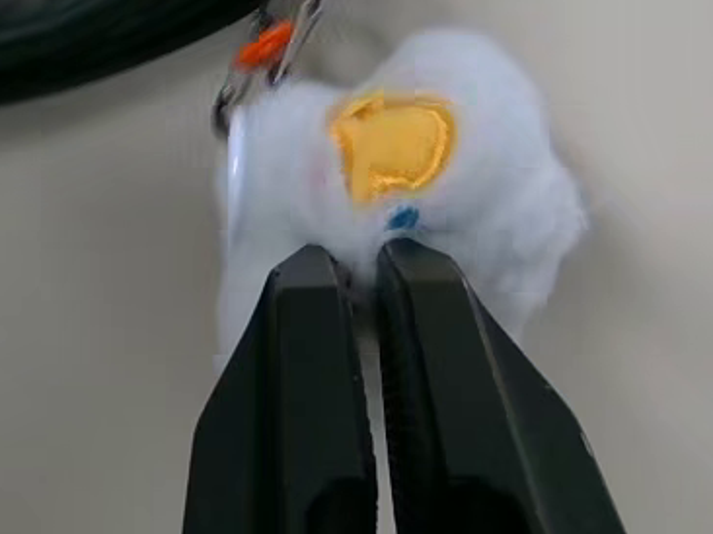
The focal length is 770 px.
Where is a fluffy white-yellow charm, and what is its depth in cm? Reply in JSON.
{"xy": [417, 178], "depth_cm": 9.6}
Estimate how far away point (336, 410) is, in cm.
6.5
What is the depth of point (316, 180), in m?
0.10
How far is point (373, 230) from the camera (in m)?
0.10
